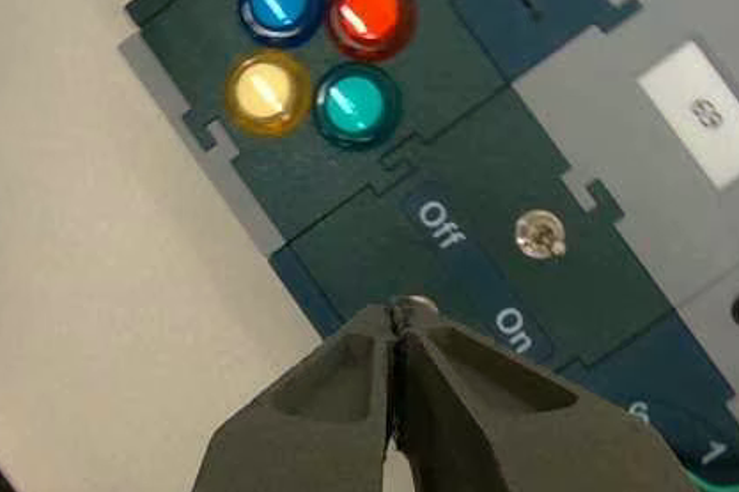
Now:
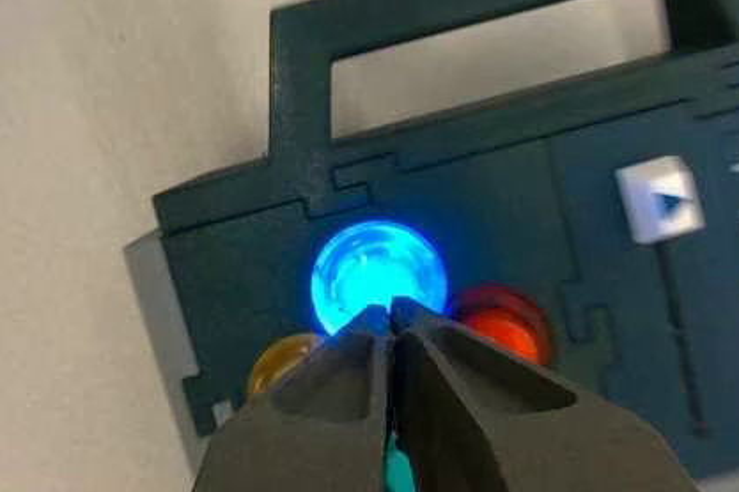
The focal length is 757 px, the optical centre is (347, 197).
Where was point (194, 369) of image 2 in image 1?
[187, 106]
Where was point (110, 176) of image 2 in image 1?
[125, 82]
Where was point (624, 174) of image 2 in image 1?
out of view
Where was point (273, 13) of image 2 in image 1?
out of view
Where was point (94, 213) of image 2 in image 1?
[123, 112]
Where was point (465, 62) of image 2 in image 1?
out of view
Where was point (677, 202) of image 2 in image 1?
out of view
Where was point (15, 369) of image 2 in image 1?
[105, 246]
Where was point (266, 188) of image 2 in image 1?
out of view
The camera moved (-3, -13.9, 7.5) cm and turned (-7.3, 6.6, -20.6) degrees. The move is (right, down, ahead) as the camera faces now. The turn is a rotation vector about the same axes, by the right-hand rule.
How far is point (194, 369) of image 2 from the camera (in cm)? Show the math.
Match in image 1: (187, 106)
Lens distortion: small
Without the rotation = (187, 106) rotated by (7.3, -6.6, 20.6) degrees = (152, -66)
Parallax in y = -66 − 369 = -435 px
Pixels from centre = -66 − 197 = -263 px
Depth = (focal length × move down − pixels from centre × move ahead) ÷ parallax = (757 × (-13.9) − (-263) × 7.5) ÷ (-435) = (-10522.3 − (-1972.5)) ÷ (-435) = -8549.8 ÷ (-435) = 19.7 cm
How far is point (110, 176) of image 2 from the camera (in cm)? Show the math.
Match in image 1: (125, 82)
Lens distortion: small
Without the rotation = (125, 82) rotated by (7.3, -6.6, 20.6) degrees = (96, -117)
Parallax in y = -117 − 176 = -293 px
Pixels from centre = -117 − 197 = -314 px
Depth = (focal length × move down − pixels from centre × move ahead) ÷ parallax = (757 × (-13.9) − (-314) × 7.5) ÷ (-293) = (-10522.3 − (-2355)) ÷ (-293) = -8167.3 ÷ (-293) = 27.9 cm
